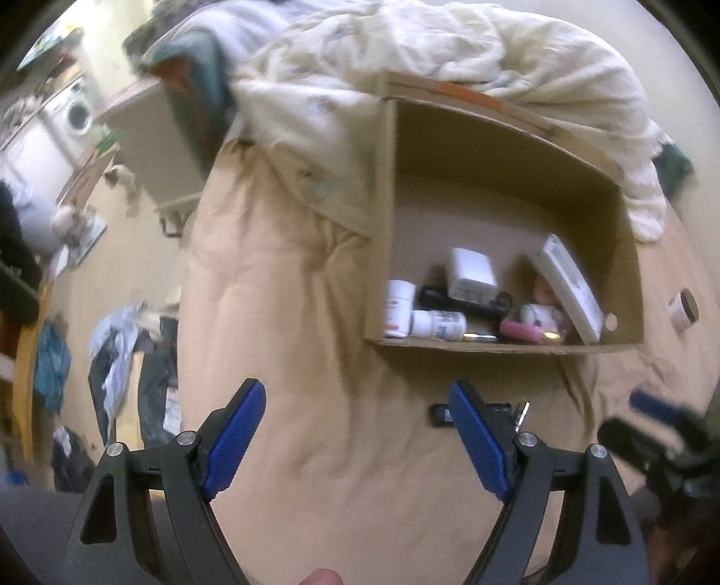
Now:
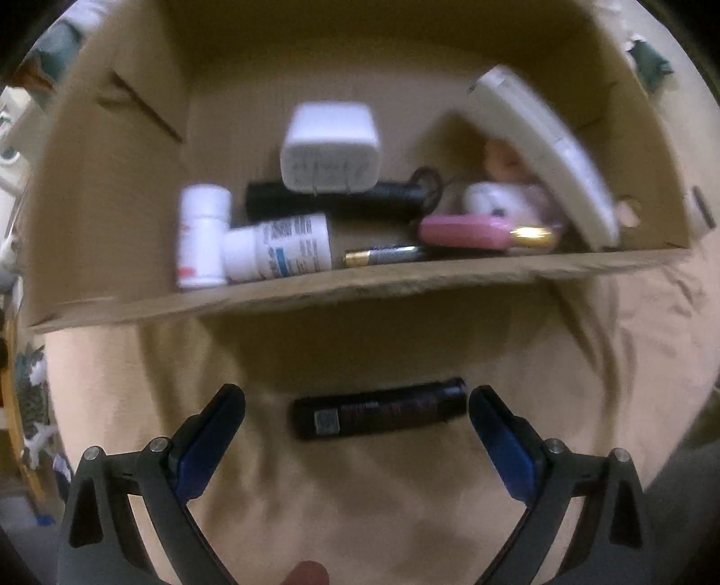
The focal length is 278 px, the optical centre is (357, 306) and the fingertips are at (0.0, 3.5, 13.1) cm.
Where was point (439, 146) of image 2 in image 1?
[513, 276]
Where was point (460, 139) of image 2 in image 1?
[524, 273]
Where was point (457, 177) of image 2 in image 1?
[519, 298]
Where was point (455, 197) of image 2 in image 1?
[516, 310]
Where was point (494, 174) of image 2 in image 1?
[538, 298]
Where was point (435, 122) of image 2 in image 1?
[513, 260]
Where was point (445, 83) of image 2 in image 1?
[522, 234]
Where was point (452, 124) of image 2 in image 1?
[521, 263]
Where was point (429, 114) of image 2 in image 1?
[510, 253]
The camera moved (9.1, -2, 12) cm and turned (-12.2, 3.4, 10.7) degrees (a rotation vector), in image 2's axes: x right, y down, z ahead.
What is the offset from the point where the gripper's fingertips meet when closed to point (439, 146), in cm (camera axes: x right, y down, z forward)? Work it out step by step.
In image 1: (513, 276)
Lens distortion: too large to triangulate
Depth ≈ 13.9 cm
Right of the camera ≈ 4.9 cm
Down from the camera ≈ -9.4 cm
From the fingertips = (right, down, depth) - fingertips = (4.9, -9.4, 13.9) - (0.0, 3.5, 13.1) = (4.9, -12.9, 0.8) cm
Would closing now pinch that exact spot? no
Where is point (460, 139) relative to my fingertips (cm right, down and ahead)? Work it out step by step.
In image 1: (524, 273)
Lens distortion: too large to triangulate
Depth ≈ 14.0 cm
Right of the camera ≈ 6.3 cm
Down from the camera ≈ -10.2 cm
From the fingertips = (right, down, depth) - fingertips = (6.3, -10.2, 14.0) - (0.0, 3.5, 13.1) = (6.3, -13.7, 0.9) cm
Would closing now pinch that exact spot? no
